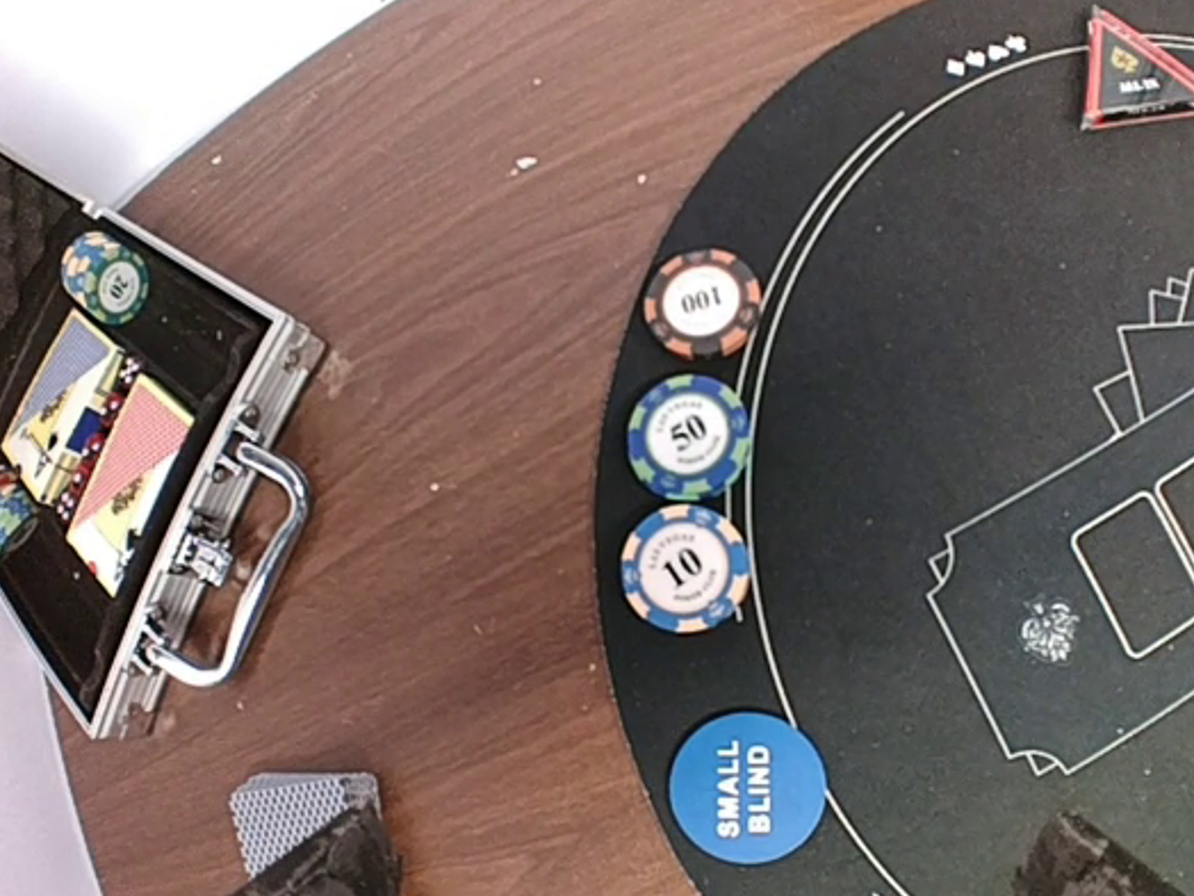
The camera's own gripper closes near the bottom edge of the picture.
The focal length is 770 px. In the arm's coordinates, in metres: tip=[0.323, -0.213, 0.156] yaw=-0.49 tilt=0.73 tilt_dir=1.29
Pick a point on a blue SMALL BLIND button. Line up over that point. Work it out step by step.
Blue SMALL BLIND button: pixel (750, 792)
Spot straight below the gripper: (791, 767)
Error right in the image ≈ -0.012 m
Error up in the image ≈ -0.007 m
Image right, in the arm's axes = (cos(yaw), sin(yaw)) = (cos(-0.49), sin(-0.49)) = (0.882, -0.471)
Image up, in the arm's axes = (-sin(yaw), cos(yaw)) = (0.471, 0.882)
Move = error right * image right + error up * image up = -0.012 * (0.882, -0.471) + (-0.007) * (0.471, 0.882) = (-0.014, -0.001) m
Target = tip + move = (0.323, -0.213) + (-0.014, -0.001) = (0.309, -0.214) m
Distance to move = sqrt((-0.014)^2 + (-0.001)^2) = 0.014 m
Lined up before moving (within 0.02 m)? 0.014 < 0.02, so yes
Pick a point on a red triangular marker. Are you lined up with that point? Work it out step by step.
Red triangular marker: pixel (1138, 69)
Spot straight below the gripper: (791, 767)
Error right in the image ≈ 0.159 m
Error up in the image ≈ 0.255 m
Image right, in the arm's axes = (cos(yaw), sin(yaw)) = (cos(-0.49), sin(-0.49)) = (0.882, -0.471)
Image up, in the arm's axes = (-sin(yaw), cos(yaw)) = (0.471, 0.882)
Move = error right * image right + error up * image up = 0.159 * (0.882, -0.471) + 0.255 * (0.471, 0.882) = (0.260, 0.150) m
Target = tip + move = (0.323, -0.213) + (0.260, 0.150) = (0.583, -0.063) m
Distance to move = sqrt(0.260^2 + 0.150^2) = 0.300 m
Lined up (within 0.02 m)? 0.300 >= 0.02, so no
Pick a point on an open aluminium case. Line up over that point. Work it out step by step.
Open aluminium case: pixel (222, 561)
Spot straight below the gripper: (791, 767)
Error right in the image ≈ -0.219 m
Error up in the image ≈ 0.064 m
Image right, in the arm's axes = (cos(yaw), sin(yaw)) = (cos(-0.49), sin(-0.49)) = (0.882, -0.471)
Image up, in the arm's axes = (-sin(yaw), cos(yaw)) = (0.471, 0.882)
Move = error right * image right + error up * image up = -0.219 * (0.882, -0.471) + 0.064 * (0.471, 0.882) = (-0.163, 0.160) m
Target = tip + move = (0.323, -0.213) + (-0.163, 0.160) = (0.160, -0.053) m
Distance to move = sqrt((-0.163)^2 + 0.160^2) = 0.228 m
Lined up before moving (within 0.02 m)? 0.228 >= 0.02, so no
